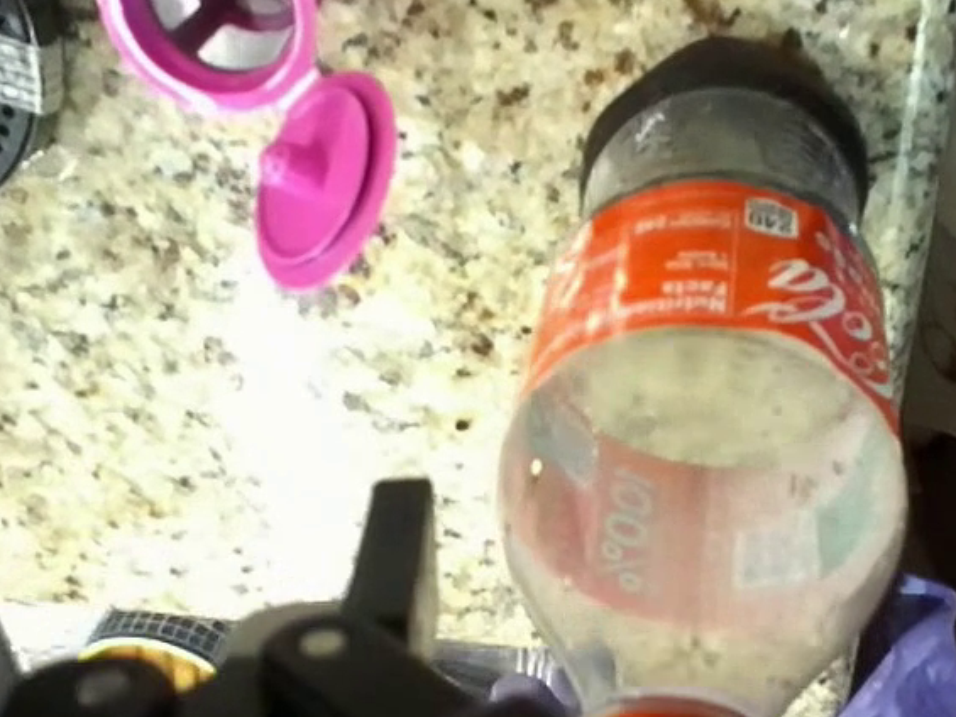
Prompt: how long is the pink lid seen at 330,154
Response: 5.1 cm.

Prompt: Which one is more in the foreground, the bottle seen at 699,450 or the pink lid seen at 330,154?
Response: The bottle.

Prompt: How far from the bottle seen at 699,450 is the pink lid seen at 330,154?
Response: 12.7 cm.

